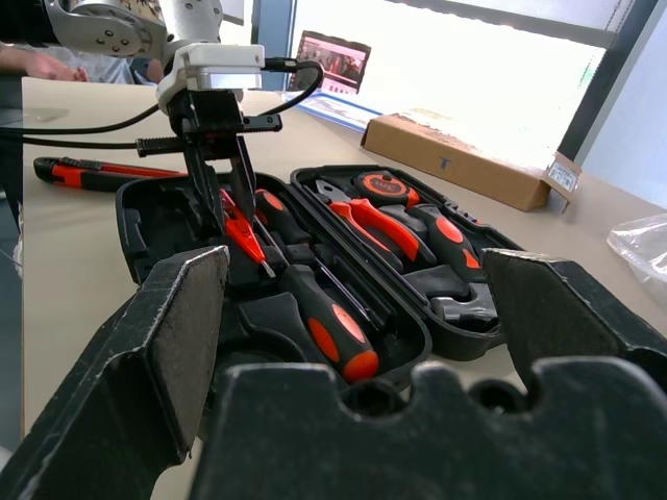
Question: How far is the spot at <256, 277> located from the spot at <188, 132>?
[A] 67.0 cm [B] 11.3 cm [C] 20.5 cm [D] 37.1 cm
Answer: B

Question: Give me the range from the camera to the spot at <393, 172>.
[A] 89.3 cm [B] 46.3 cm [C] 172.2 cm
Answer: B

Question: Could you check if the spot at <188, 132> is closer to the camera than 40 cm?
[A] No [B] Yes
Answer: B

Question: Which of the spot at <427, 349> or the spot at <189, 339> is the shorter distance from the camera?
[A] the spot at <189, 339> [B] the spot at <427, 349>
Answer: A

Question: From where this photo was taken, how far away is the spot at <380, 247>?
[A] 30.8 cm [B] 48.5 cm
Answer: A

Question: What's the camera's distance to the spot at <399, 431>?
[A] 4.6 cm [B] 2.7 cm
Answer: A

